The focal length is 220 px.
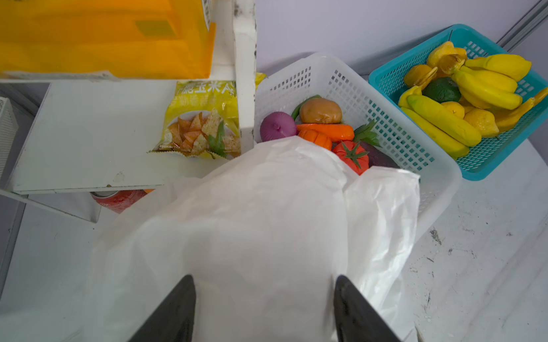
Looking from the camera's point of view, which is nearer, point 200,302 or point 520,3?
point 200,302

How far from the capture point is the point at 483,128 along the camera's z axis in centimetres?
45.9

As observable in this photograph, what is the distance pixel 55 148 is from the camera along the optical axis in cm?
27.8

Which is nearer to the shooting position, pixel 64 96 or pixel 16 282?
pixel 64 96

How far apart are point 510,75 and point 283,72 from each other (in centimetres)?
45.0

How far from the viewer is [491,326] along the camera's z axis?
1.299 feet

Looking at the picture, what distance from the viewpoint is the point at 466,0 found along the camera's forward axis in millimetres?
490

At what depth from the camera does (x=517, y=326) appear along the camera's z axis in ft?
1.312

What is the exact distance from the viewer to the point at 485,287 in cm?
42.0

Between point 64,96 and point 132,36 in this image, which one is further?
point 64,96

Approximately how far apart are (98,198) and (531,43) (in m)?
1.005

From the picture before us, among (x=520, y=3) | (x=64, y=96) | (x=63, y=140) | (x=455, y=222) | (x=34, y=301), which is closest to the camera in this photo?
(x=63, y=140)

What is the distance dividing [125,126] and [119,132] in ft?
0.037

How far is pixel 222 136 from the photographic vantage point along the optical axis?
25.1 centimetres

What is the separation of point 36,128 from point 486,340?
2.442 ft

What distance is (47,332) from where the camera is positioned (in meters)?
0.336

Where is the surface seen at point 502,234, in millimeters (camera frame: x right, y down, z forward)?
(452, 116, 462)

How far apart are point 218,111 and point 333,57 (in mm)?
321

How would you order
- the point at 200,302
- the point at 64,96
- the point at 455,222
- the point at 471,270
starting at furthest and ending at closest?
the point at 455,222
the point at 471,270
the point at 64,96
the point at 200,302

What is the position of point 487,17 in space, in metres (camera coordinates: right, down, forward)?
(0.522, -0.351, 0.547)

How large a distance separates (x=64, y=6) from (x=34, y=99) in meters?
0.608

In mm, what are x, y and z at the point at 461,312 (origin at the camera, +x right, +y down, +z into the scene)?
(320, 225, 400)

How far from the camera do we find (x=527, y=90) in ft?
1.662
